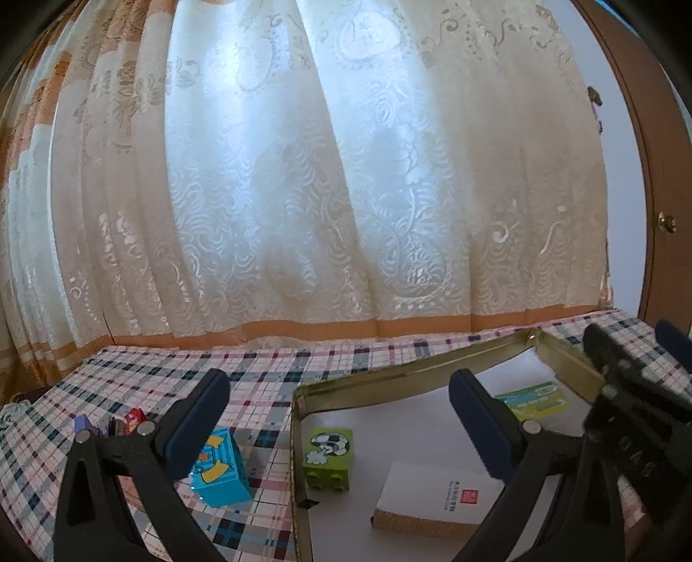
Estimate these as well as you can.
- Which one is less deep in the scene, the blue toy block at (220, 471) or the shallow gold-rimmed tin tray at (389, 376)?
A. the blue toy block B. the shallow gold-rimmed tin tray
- A. the blue toy block
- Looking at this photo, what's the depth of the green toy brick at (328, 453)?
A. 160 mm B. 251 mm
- A. 160 mm
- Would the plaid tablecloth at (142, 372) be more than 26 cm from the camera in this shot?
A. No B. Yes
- B. Yes
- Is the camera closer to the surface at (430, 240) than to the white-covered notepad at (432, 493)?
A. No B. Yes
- A. No
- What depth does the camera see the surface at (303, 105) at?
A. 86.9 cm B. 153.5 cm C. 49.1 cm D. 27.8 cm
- D. 27.8 cm
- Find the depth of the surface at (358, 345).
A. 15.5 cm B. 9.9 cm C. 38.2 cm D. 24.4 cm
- C. 38.2 cm
